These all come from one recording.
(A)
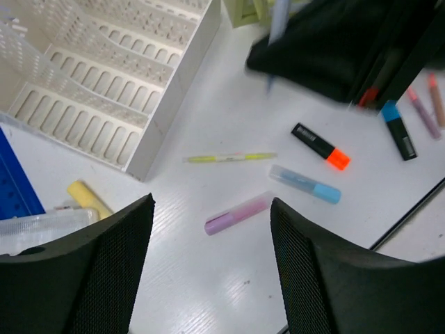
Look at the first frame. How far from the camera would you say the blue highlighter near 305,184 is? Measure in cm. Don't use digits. forty-three centimetres
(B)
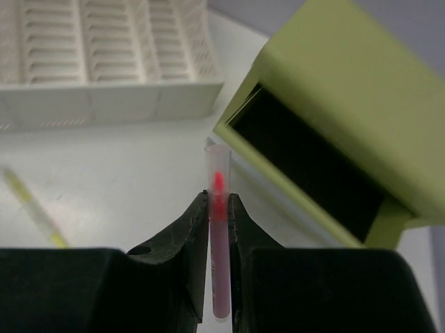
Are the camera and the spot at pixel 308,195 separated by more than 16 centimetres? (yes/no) yes
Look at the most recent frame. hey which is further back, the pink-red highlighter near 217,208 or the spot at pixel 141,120 the spot at pixel 141,120
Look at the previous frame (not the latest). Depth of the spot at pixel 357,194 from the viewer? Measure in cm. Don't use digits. forty-four centimetres
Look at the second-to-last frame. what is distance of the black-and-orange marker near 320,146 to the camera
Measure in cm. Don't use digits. forty-four centimetres
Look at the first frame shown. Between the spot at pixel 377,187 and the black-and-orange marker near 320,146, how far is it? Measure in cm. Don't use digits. twelve centimetres
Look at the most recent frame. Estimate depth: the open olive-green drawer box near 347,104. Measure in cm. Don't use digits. twenty-seven centimetres
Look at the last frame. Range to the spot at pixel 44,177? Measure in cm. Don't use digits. thirty-two centimetres
